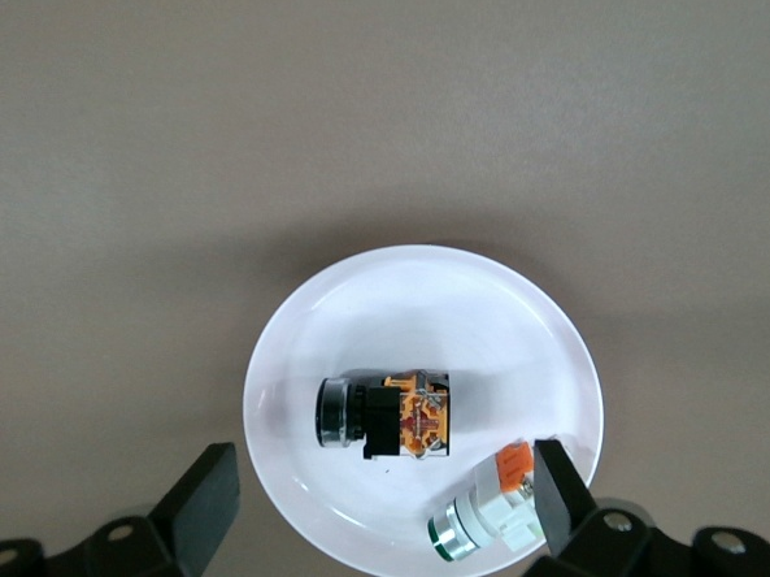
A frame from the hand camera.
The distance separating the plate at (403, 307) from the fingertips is 11 centimetres.
